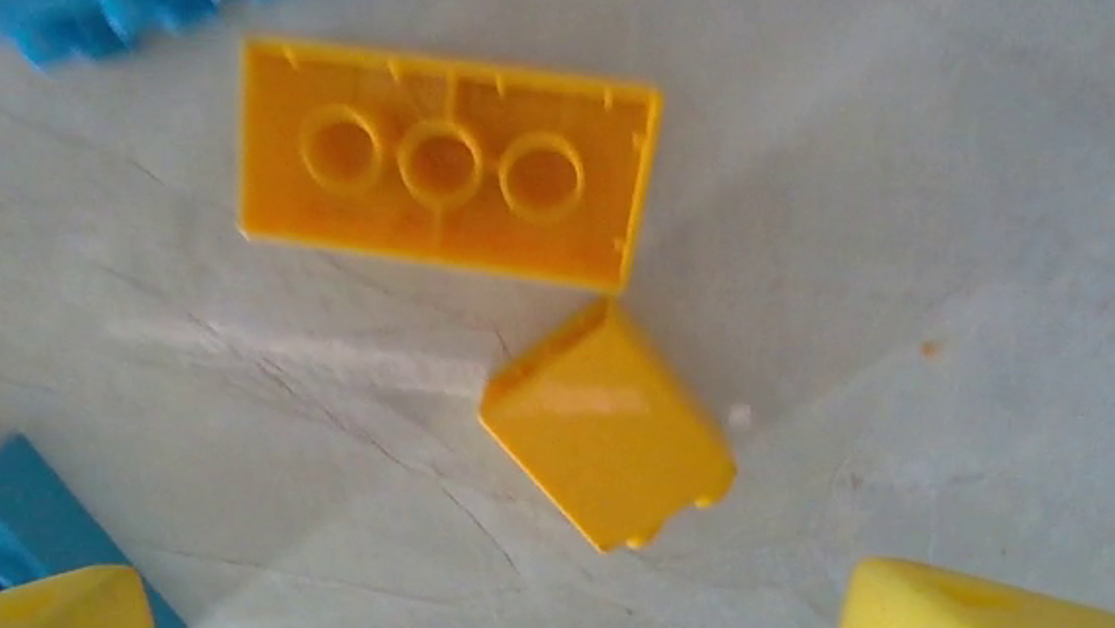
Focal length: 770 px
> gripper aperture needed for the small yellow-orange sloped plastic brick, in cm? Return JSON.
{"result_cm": 4.1}
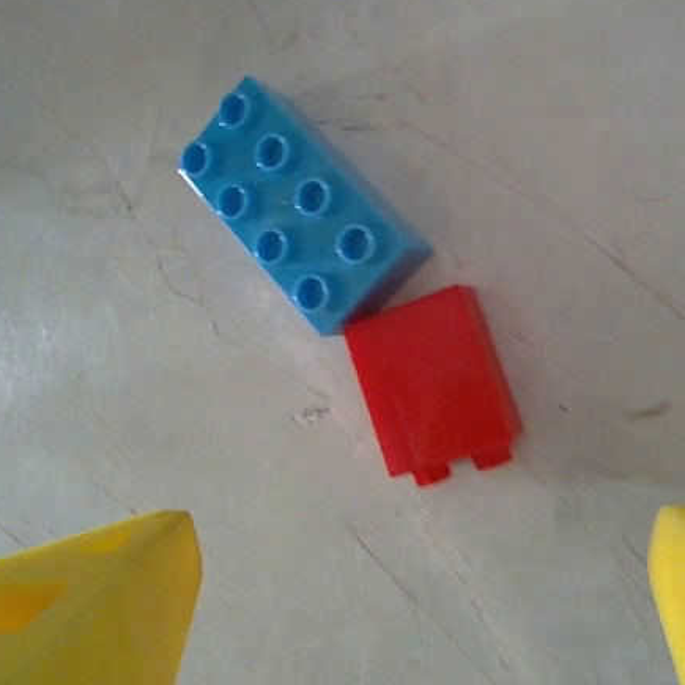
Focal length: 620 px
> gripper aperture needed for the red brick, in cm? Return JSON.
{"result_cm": 3.3}
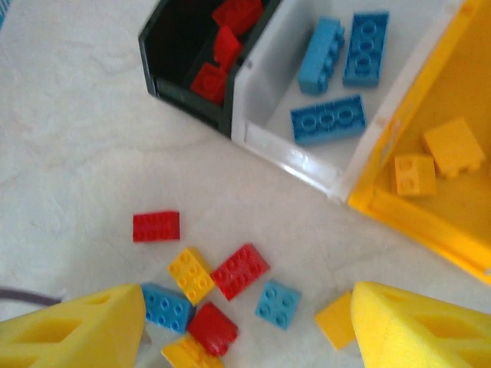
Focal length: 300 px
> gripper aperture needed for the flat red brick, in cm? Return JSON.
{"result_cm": 3.2}
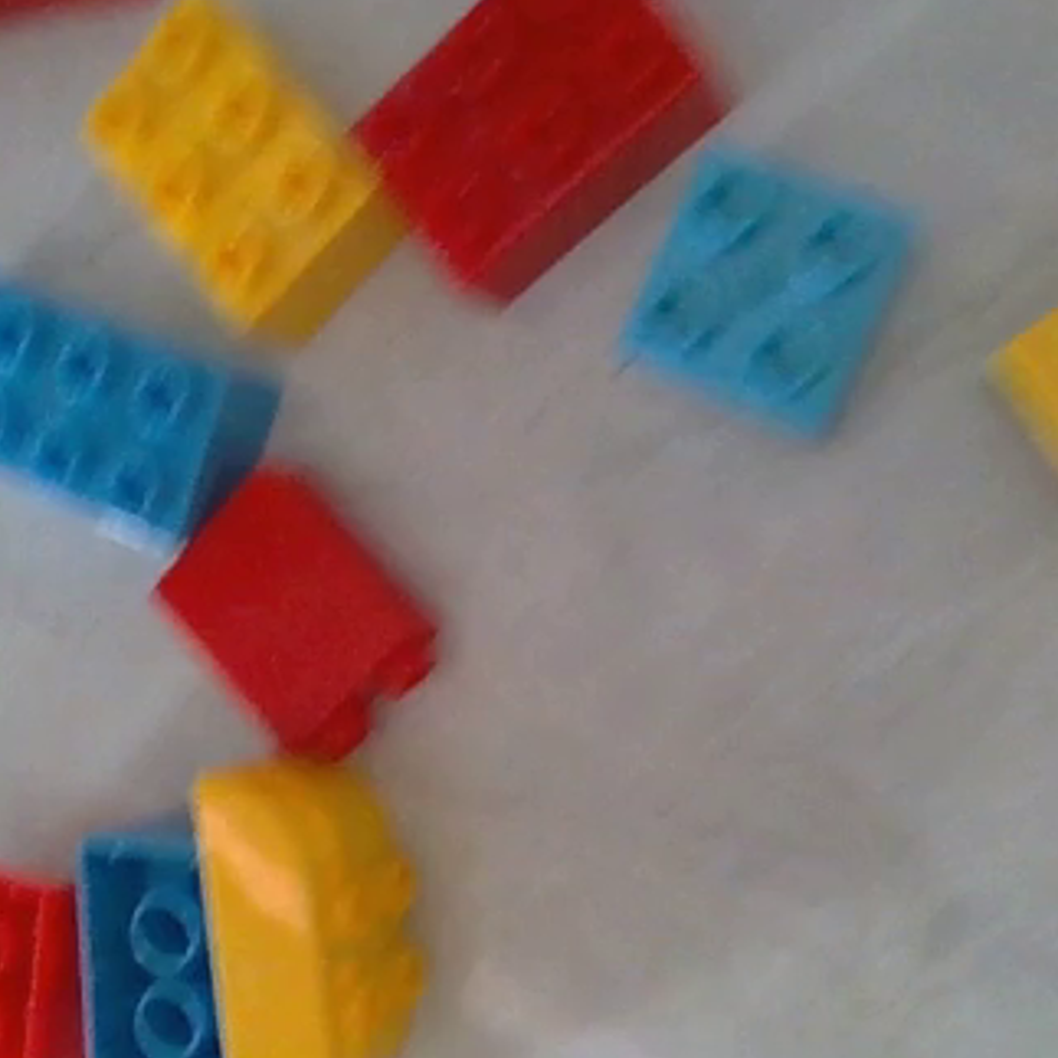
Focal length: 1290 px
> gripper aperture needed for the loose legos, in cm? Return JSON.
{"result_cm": 4.1}
